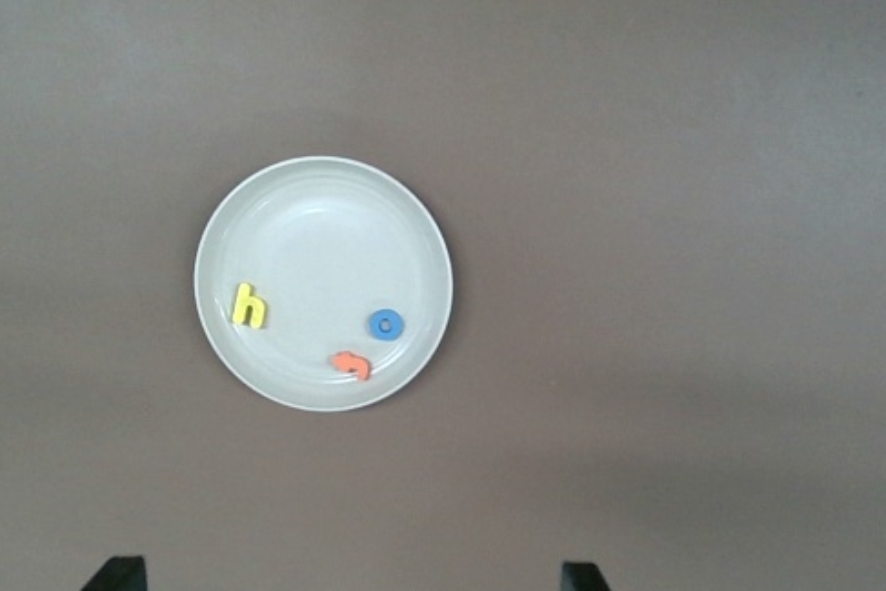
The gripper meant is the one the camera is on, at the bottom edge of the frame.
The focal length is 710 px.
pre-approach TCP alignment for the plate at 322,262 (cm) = left by 5; up by 6
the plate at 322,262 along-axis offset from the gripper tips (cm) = 40
